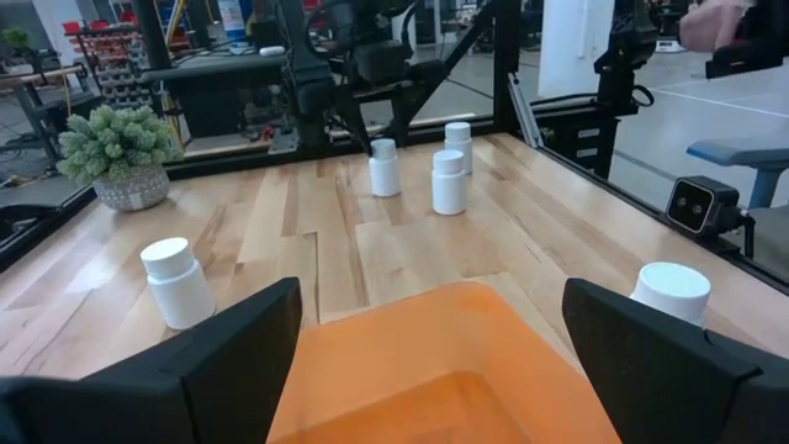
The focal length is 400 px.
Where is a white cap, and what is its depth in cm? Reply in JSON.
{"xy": [672, 287], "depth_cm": 23.1}
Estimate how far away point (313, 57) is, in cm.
47.6
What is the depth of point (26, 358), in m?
0.326
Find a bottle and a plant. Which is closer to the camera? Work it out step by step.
Bottle: at (176, 279), depth ≈ 31.8 cm
Plant: at (114, 142), depth ≈ 52.2 cm
Depths: 31.8 < 52.2
Answer: bottle
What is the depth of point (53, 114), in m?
3.302
